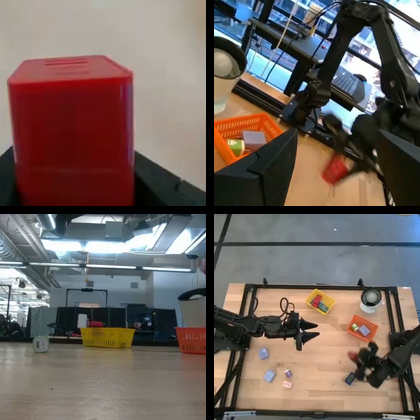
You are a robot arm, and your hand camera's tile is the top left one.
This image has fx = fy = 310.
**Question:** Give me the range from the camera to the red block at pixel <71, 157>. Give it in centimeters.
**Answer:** The depth is 6.7 cm.

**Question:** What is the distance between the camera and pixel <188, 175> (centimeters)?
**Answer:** 23.8 cm from the camera.

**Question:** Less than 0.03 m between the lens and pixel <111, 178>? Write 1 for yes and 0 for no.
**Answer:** 0

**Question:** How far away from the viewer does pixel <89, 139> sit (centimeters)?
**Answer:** That's 6.7 cm.

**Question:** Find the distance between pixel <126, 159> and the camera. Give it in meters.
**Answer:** 0.071 m or so.

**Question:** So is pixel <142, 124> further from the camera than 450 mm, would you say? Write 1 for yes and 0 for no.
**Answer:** 0

